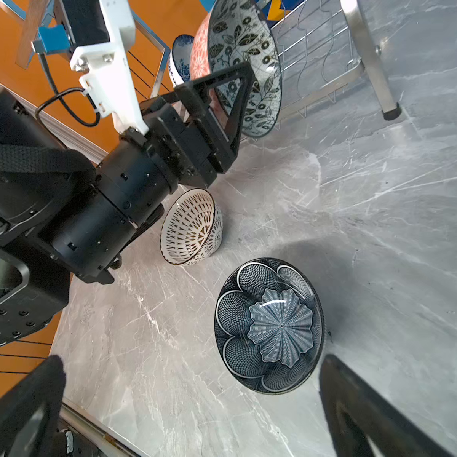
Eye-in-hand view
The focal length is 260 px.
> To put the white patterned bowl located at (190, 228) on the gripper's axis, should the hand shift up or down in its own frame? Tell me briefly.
Shift down.
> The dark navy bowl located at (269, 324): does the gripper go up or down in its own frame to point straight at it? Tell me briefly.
Go down.
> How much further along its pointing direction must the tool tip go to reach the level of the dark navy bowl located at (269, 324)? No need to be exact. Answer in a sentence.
Moving straight along its axis, the tool tip reaches the level of the dark navy bowl located at (269, 324) after 15 centimetres.
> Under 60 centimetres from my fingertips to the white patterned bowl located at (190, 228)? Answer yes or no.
yes
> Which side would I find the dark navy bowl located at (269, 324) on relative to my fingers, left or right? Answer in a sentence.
To line up with the dark navy bowl located at (269, 324), the gripper must shift right.
